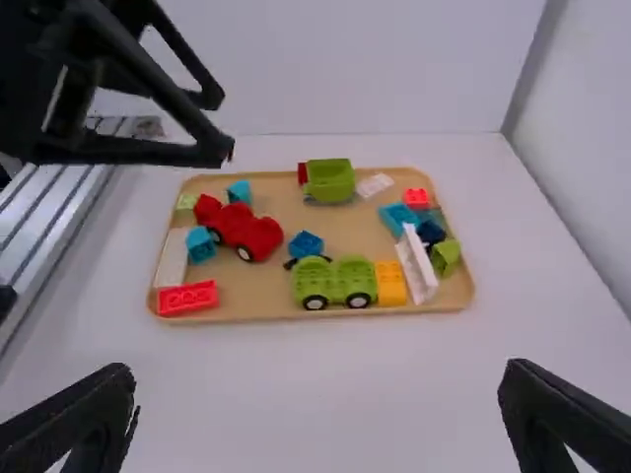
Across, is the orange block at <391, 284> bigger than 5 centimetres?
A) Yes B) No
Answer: B
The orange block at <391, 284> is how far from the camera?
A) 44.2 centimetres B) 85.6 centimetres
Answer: A
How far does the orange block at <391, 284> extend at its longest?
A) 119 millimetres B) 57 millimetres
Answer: B
